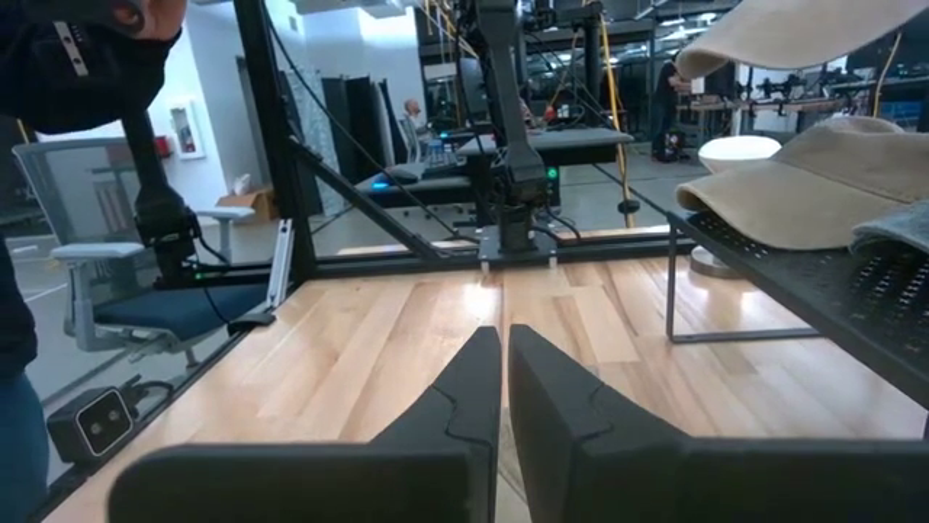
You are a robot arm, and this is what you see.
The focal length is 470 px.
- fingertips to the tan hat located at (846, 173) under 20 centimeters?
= no
